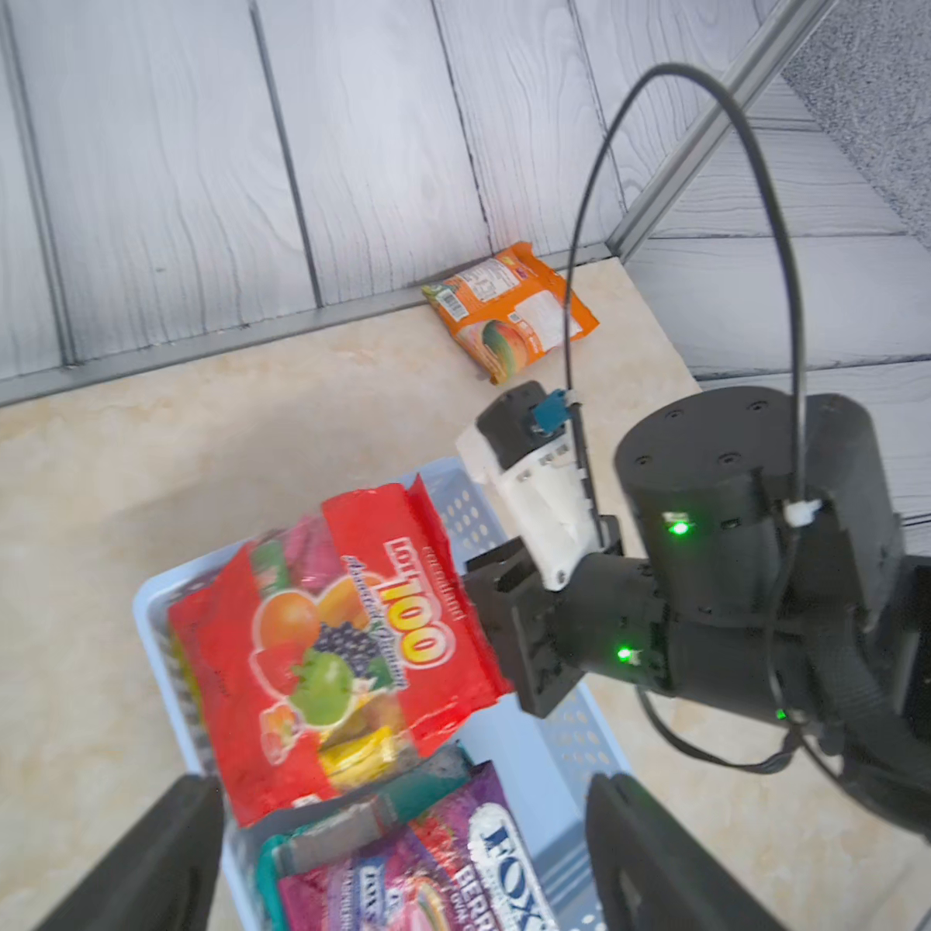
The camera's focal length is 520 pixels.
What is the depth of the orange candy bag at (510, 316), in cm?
55.7
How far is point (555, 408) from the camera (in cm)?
24.5
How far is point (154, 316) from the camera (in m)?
0.449
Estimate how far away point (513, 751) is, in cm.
41.7
